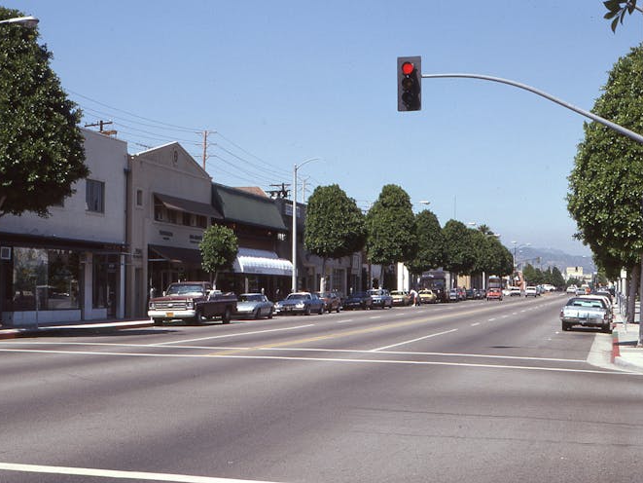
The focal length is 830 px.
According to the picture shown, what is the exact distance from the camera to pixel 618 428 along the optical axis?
995 cm

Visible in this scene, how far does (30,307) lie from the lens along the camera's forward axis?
34925 mm

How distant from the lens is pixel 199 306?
1440 inches

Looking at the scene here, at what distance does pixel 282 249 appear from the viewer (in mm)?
64388

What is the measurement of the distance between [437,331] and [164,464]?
81.8 ft

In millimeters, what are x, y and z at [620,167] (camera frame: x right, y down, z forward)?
(8049, -1979, 22405)

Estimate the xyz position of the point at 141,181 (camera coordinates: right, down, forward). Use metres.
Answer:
(-9.62, -3.20, 44.54)

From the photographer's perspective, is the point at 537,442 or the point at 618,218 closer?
the point at 537,442

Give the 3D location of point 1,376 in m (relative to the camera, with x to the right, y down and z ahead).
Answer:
(-5.65, 2.38, 14.73)

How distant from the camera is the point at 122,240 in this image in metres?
42.5

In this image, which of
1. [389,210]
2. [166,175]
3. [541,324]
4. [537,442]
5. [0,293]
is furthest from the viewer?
[389,210]

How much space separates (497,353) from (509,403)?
9662 millimetres

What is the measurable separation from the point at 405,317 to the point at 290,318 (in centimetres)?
624

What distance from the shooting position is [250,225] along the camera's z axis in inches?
2234

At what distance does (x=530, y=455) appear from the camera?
325 inches

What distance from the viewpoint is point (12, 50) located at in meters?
26.9

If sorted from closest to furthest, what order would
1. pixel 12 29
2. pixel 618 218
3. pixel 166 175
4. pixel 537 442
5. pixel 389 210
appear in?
pixel 537 442 → pixel 618 218 → pixel 12 29 → pixel 166 175 → pixel 389 210

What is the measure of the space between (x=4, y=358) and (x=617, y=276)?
5193 centimetres

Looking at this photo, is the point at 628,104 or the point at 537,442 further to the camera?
the point at 628,104

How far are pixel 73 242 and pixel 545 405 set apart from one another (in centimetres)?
3014

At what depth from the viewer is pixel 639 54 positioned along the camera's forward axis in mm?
23588

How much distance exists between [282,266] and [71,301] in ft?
81.4

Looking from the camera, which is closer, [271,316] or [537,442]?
[537,442]
